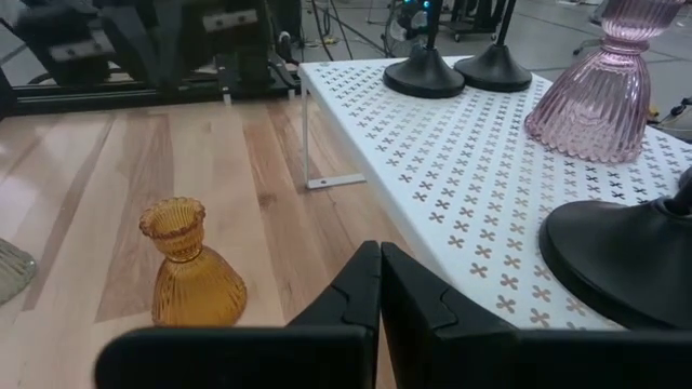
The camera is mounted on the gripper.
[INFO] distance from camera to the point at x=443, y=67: 28.2 centimeters
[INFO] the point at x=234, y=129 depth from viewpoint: 50.9 centimeters
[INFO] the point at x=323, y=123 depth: 53.4 centimeters
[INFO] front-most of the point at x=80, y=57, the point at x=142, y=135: the point at x=80, y=57
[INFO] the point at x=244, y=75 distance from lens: 58.9 centimeters
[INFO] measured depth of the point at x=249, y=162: 43.9 centimeters
